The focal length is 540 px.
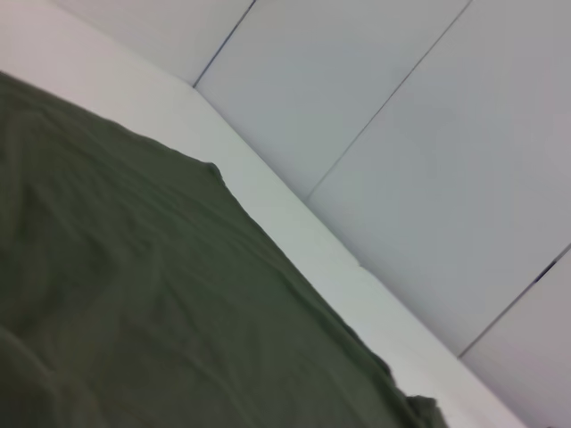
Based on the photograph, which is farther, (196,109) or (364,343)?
(196,109)

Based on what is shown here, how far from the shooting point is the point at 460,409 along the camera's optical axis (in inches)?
24.76

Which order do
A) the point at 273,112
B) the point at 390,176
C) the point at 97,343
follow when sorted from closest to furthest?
the point at 97,343 → the point at 390,176 → the point at 273,112

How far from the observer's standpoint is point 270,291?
1.713 feet

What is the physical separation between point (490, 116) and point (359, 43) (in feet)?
0.957

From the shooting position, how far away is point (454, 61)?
3.077 feet

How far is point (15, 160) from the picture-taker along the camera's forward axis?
39.6 cm

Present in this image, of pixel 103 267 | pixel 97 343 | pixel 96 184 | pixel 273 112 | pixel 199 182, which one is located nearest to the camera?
pixel 97 343

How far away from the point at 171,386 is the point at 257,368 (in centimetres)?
9.2

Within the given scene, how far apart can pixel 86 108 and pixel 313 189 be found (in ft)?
1.714

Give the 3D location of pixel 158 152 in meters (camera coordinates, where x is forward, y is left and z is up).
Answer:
(0.626, 0.139, 0.076)

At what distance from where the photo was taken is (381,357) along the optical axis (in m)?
0.594

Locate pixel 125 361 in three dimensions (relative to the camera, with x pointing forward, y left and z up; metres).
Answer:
(0.299, 0.084, -0.079)

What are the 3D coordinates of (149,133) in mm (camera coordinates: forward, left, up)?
(699, 167, 109)

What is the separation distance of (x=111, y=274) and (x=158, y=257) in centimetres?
6.6

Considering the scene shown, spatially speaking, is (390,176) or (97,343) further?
(390,176)

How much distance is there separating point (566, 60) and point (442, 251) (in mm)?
348

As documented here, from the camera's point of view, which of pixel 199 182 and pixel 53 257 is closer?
pixel 53 257

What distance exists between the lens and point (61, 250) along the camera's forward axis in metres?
0.341

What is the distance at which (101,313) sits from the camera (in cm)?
31.7

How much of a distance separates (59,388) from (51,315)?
0.162 feet

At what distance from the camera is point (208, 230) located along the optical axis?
21.11 inches

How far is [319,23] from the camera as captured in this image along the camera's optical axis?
1089 millimetres
